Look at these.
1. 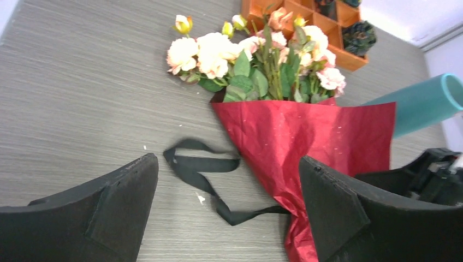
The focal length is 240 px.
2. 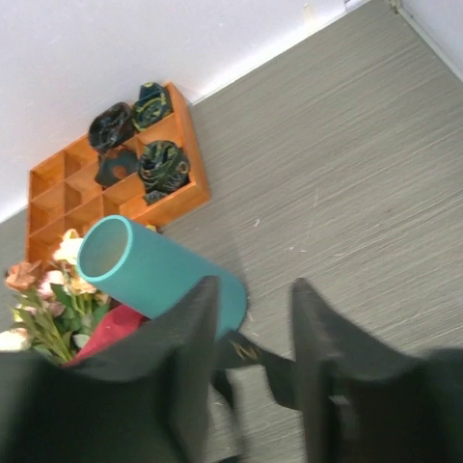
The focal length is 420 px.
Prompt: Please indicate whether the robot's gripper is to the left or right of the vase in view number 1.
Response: left

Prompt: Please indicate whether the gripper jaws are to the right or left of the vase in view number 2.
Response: right

